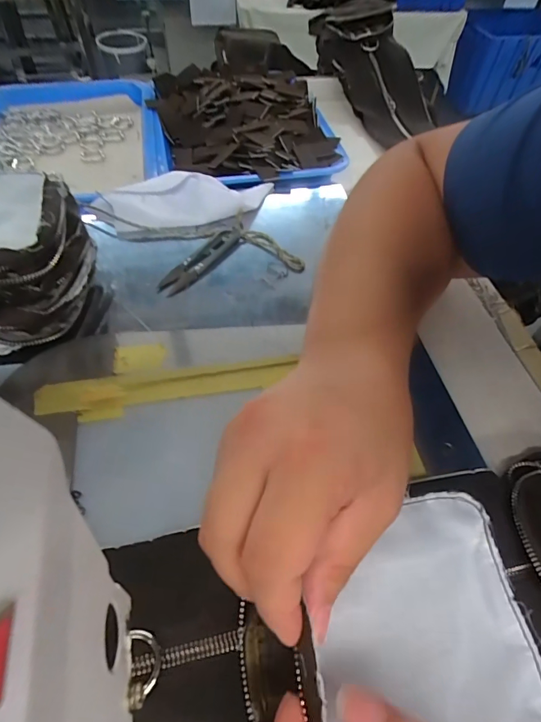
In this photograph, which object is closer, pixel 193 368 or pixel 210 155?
pixel 193 368

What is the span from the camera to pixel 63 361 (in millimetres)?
315

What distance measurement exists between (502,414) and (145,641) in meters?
0.295

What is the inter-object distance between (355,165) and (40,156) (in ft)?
1.274

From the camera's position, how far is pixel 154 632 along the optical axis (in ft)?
0.698

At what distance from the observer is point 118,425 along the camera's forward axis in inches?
11.22

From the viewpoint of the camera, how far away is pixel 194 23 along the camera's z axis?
1.962 metres

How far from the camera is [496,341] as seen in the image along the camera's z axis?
373 mm

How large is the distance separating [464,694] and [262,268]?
0.323 meters

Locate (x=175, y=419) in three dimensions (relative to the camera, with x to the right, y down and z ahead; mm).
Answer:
(-68, 42, 290)

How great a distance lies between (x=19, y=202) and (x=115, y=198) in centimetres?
11.1

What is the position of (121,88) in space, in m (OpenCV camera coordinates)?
(-0.208, -0.380, 0.570)

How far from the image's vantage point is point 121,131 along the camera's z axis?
1.796 ft

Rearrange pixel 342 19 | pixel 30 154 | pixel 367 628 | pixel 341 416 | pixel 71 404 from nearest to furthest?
pixel 341 416 < pixel 367 628 < pixel 71 404 < pixel 30 154 < pixel 342 19

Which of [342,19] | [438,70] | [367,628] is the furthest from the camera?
[438,70]

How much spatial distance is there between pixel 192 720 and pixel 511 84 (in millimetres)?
2760

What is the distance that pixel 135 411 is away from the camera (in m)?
0.291

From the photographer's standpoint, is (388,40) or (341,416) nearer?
(341,416)

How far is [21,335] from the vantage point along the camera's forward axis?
30.0 centimetres

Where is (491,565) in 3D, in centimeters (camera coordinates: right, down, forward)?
(12.0, 11.0, 22.1)

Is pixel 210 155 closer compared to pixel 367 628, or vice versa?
pixel 367 628

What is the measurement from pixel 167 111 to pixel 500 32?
2.250 metres

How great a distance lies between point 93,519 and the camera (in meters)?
0.247
